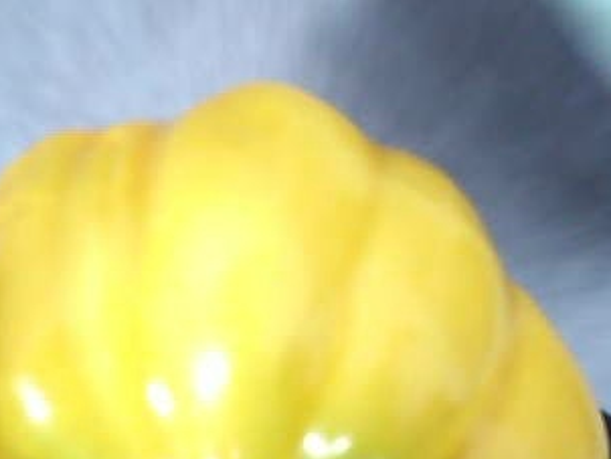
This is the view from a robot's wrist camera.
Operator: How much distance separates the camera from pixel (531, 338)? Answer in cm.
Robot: 9.1 cm
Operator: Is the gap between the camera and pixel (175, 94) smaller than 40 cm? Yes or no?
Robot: yes
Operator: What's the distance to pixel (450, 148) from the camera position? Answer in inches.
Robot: 7.6 in
